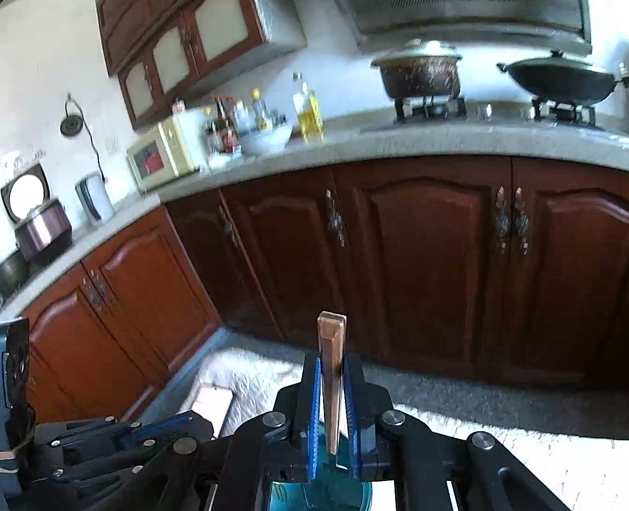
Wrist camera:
Distance of the point at (192, 157) from camera < 600 millimeters? (Y/N)
=> N
The point at (166, 206) from the point at (369, 118), distance? Tell me briefly.
=> Estimated: 887 millimeters.
The point at (276, 342) and the point at (433, 368): which of them is farther from the lens? Tell me briefly.
=> Looks like the point at (276, 342).
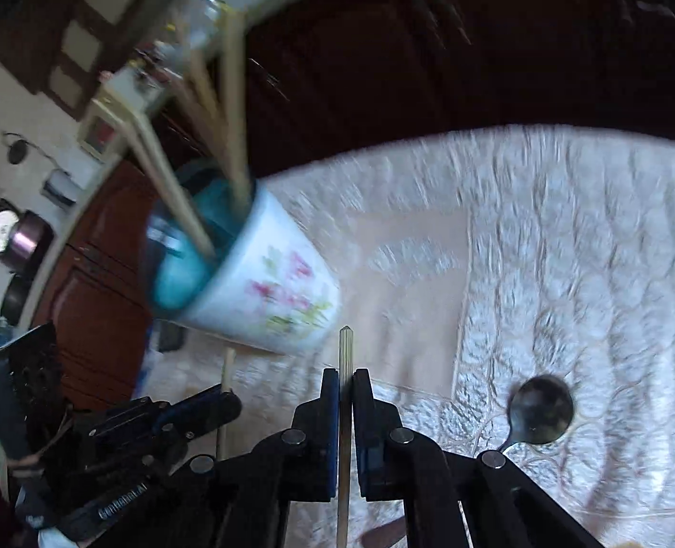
Distance of the point at (208, 243) from camera < 400 millimeters? (Y/N)
=> Y
The point at (499, 439) from the point at (574, 212), distance? Tell me briefly.
=> Estimated: 155 millimeters.
The point at (411, 419) and the point at (458, 174): which of them is farther from the lens? Tell me briefly.
=> Looks like the point at (458, 174).
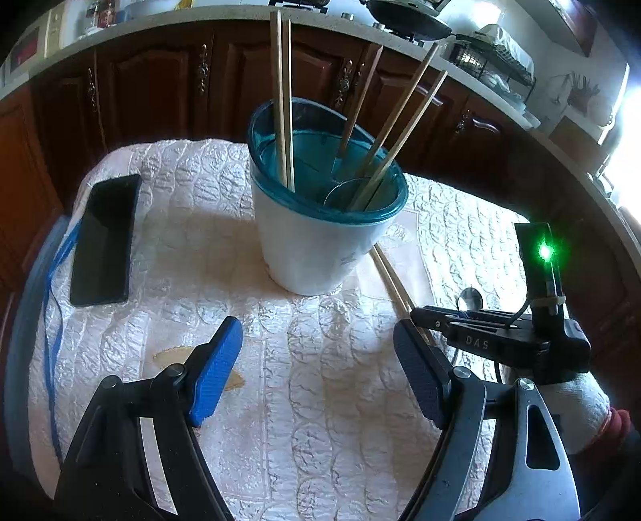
Distance of the point at (213, 241) from camera < 100 millimeters? (Y/N)
=> N
The point at (156, 206) from the point at (433, 299), distance? Tell me briefly.
=> Estimated: 338 millimeters.
The point at (324, 249) and the point at (156, 206): which of them is farther from the lens? Tell me briefly.
=> Looks like the point at (156, 206).
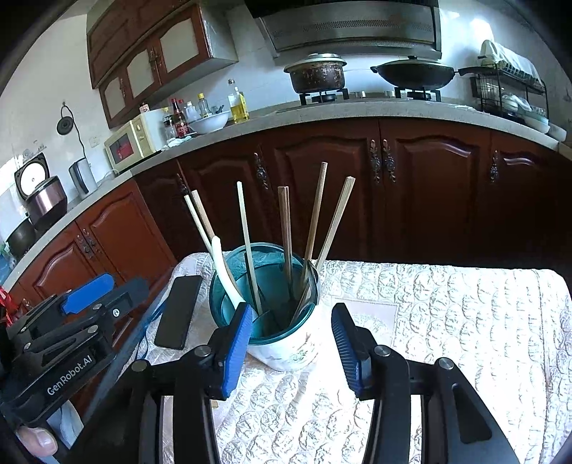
Distance of the point at (452, 135) from camera < 200 millimeters? (Y/N)
=> N
The point at (452, 135) from the point at (386, 196), distance? Tell me briefly.
=> Estimated: 324 millimeters.
The point at (464, 305) and the point at (345, 74): which of them is farther from the lens? Tell me briefly.
=> Looks like the point at (345, 74).
